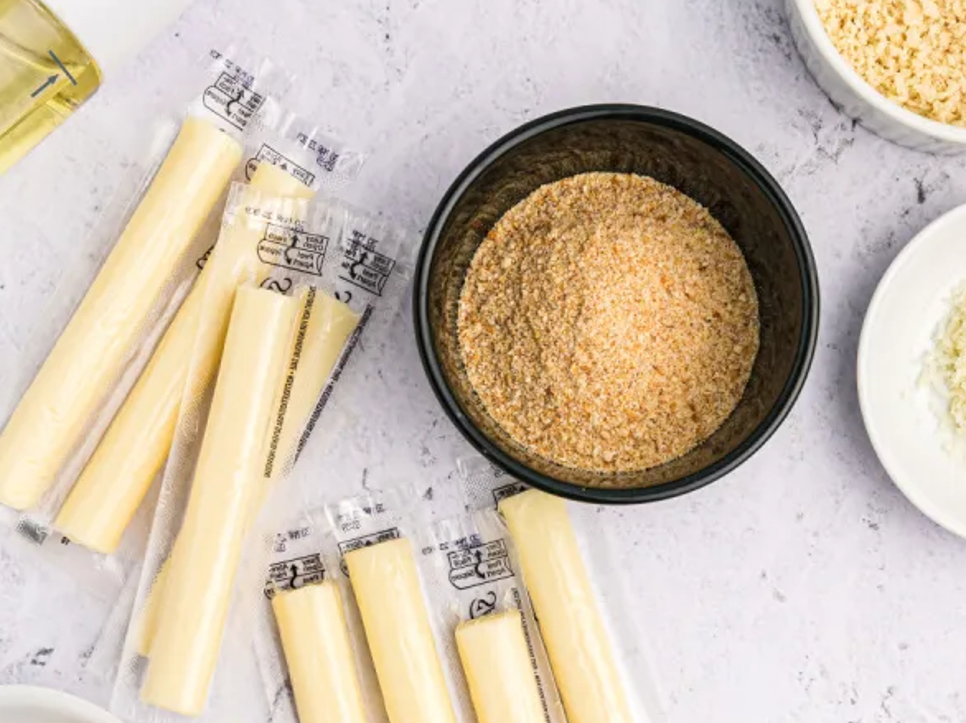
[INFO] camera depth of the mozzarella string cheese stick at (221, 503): 51.1 centimeters
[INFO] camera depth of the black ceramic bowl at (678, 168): 50.4 centimeters
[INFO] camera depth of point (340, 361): 52.8 centimeters
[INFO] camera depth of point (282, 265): 52.1 centimeters
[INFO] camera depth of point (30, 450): 51.6 centimeters
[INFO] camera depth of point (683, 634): 53.8 centimeters
